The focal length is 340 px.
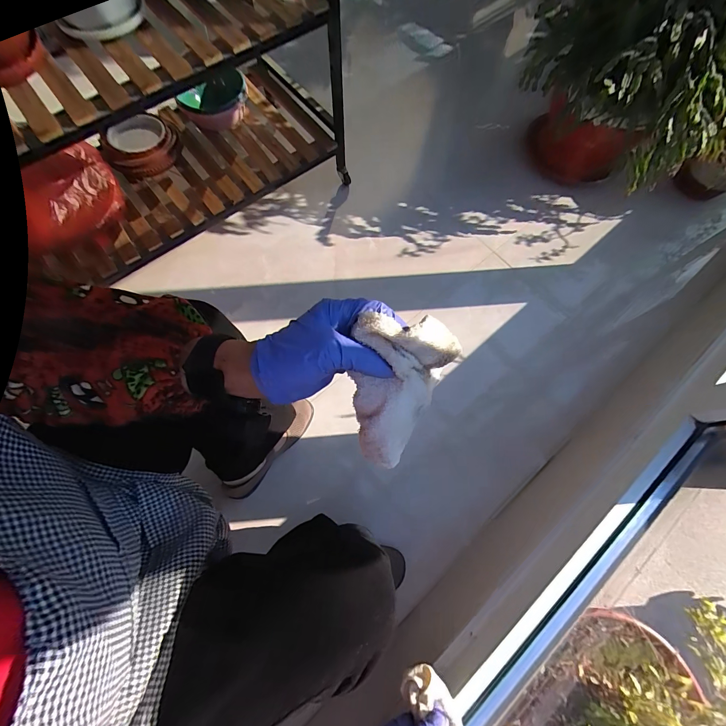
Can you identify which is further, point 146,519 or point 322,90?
point 322,90

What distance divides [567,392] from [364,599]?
228.5 cm

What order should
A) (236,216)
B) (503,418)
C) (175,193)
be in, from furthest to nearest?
(503,418) > (236,216) > (175,193)

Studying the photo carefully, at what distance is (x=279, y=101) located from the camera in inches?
37.26

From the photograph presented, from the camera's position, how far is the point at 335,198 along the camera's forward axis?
1.020 metres

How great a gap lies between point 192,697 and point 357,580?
0.157 metres

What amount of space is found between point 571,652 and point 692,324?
0.811 meters

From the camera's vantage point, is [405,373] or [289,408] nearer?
[405,373]

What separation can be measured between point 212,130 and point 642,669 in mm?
1556

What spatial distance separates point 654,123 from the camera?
2.651ft

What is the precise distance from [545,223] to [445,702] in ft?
3.717

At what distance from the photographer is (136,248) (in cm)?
79.2

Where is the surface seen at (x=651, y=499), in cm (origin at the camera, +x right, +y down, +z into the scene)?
(45.1, 21.4, 52.4)

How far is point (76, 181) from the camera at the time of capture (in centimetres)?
74.0

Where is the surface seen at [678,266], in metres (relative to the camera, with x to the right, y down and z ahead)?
(1.586, -0.484, 1.684)

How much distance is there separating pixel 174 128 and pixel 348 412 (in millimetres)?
860

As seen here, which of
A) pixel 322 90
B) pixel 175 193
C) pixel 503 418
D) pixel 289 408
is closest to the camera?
pixel 289 408

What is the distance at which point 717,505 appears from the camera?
0.984 meters

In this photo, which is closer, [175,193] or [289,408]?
[289,408]

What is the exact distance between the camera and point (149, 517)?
37.9 cm

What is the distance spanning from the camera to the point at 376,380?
28.1 centimetres

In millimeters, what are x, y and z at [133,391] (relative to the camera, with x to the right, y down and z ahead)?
(-186, 23, 272)

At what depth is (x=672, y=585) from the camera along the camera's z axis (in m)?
0.913
